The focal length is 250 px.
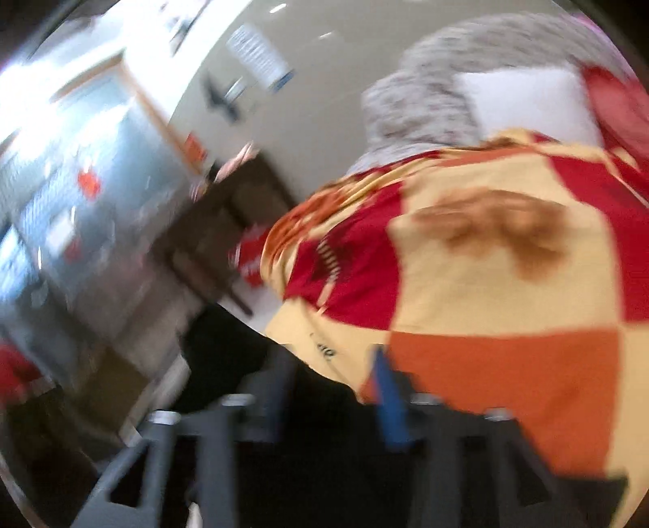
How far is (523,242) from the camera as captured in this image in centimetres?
18.2

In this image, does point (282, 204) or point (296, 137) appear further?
point (282, 204)

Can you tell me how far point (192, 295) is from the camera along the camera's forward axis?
7.006 ft

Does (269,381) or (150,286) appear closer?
(269,381)

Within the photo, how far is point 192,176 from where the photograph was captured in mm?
1982

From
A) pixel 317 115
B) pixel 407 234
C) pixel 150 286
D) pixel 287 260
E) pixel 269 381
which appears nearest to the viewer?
pixel 269 381

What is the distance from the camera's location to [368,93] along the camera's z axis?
731 mm

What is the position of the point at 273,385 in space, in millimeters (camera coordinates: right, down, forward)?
(-20, 36, 87)

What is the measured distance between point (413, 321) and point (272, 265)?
1.340 feet

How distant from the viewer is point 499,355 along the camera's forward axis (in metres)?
0.18

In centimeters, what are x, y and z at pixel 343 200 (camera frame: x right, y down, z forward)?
(4.2, -21.8, 59.3)

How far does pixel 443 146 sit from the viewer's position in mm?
617

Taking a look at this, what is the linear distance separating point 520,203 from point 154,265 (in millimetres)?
2474

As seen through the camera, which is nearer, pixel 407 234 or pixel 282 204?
pixel 407 234

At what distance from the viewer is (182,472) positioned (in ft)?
0.16

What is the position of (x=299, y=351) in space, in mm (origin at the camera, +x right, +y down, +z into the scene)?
(-36, 85, 327)

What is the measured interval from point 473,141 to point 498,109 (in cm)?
14.2

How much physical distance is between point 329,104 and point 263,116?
19.92 inches

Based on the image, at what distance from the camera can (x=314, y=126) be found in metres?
1.22

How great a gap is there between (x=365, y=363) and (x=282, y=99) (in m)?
1.52

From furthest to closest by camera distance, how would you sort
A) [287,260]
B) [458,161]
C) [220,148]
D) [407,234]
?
[220,148], [287,260], [458,161], [407,234]

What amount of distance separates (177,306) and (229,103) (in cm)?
180.5

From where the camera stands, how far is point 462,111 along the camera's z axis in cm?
53.8
